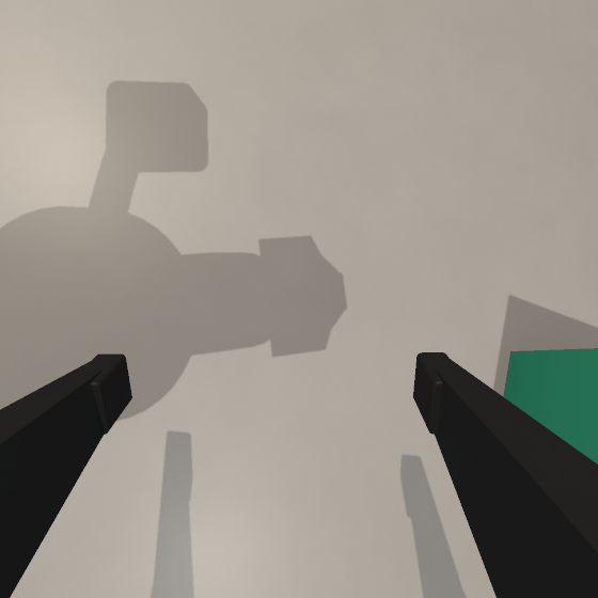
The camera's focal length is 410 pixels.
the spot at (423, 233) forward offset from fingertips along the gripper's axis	4 in
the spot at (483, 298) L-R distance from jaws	right 4 in
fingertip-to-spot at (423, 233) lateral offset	right 3 in
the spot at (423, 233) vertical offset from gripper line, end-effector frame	up 1 in
